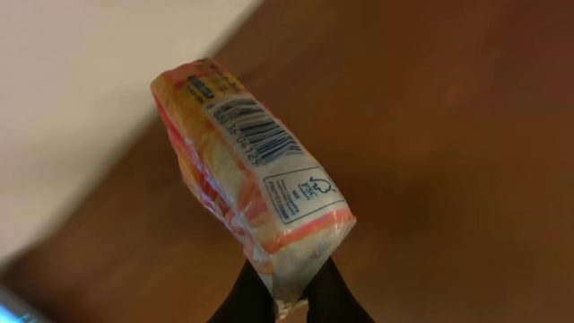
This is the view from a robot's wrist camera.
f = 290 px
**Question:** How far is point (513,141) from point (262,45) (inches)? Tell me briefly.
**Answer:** ~14.2 inches

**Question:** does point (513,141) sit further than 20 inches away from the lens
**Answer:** No

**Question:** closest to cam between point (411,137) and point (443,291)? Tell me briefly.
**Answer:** Closer: point (443,291)

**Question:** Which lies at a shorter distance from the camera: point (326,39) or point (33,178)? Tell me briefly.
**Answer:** Point (33,178), by the look of it.

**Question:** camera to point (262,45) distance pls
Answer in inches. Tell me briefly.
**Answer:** Approximately 18.0 inches.

